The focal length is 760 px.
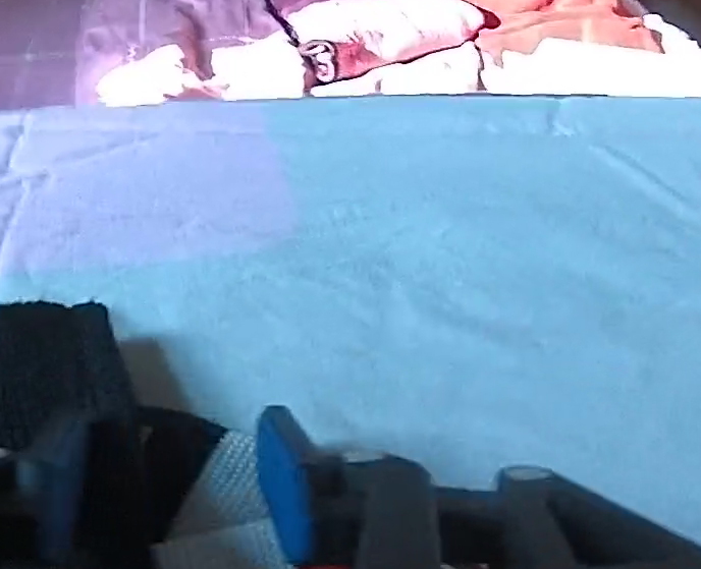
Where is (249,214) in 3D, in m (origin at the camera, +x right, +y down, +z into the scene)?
(-0.031, -0.022, 0.234)

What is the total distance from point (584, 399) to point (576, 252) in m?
0.060

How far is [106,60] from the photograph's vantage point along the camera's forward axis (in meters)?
0.877

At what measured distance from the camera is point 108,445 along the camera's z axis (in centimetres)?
13.1

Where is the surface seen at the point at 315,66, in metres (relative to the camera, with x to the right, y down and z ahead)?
(-0.036, -0.255, 0.873)

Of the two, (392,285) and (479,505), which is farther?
(392,285)

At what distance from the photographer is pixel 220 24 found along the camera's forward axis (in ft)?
3.090

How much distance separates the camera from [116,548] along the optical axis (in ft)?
0.395

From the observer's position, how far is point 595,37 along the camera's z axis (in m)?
0.982

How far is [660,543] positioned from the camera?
3.17 inches

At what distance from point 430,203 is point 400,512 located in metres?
0.169

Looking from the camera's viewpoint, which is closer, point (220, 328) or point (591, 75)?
point (220, 328)

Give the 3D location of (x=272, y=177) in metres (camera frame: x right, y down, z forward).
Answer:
(-0.026, -0.036, 0.252)

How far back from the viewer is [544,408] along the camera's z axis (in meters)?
0.186

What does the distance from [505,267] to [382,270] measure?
38 millimetres

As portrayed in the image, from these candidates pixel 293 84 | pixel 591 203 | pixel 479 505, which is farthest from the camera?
pixel 293 84

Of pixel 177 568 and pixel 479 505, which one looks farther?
pixel 177 568

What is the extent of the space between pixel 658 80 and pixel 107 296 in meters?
0.915

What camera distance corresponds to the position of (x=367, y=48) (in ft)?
2.945

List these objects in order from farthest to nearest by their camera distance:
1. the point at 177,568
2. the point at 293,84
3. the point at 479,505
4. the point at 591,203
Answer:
the point at 293,84
the point at 591,203
the point at 177,568
the point at 479,505

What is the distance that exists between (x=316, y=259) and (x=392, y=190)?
45 mm

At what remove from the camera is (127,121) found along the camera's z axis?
0.275 metres

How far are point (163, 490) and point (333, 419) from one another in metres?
0.054
